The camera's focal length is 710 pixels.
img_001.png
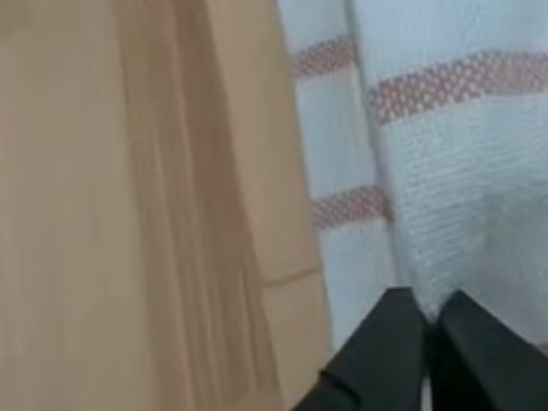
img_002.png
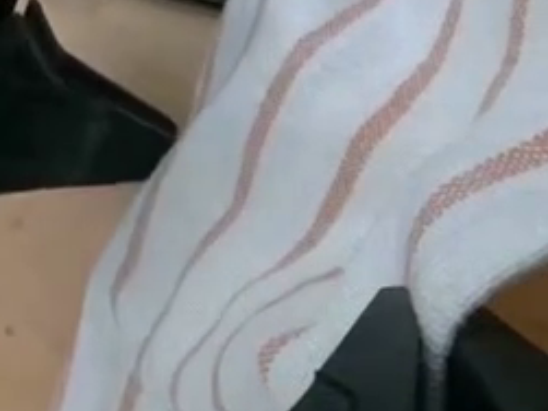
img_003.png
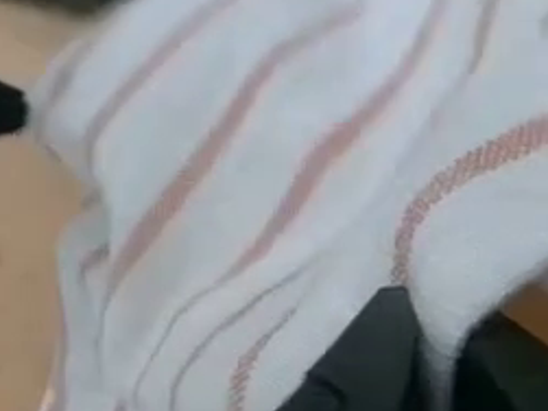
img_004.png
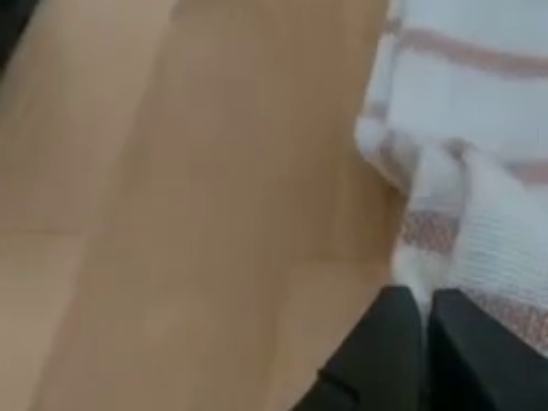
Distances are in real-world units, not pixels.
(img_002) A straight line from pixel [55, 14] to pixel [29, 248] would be 4.9 inches long.
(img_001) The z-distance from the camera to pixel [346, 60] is 5.9 inches.
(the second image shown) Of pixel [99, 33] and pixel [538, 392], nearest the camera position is pixel [538, 392].
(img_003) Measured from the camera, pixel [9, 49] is 15.7 inches away.
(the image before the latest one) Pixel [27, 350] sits 13.2 inches from the camera.
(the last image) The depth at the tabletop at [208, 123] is 7.1 inches.
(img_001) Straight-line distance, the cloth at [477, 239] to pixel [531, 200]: 0.5 inches.
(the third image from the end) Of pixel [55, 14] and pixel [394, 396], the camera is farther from pixel [55, 14].
